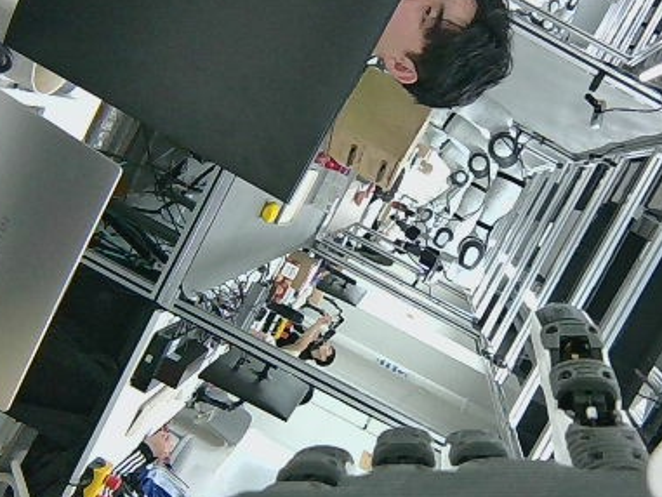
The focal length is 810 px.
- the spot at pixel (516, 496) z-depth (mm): 106
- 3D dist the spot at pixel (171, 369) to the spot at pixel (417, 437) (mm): 2313
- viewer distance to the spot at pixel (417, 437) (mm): 168
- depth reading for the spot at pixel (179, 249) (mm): 2299
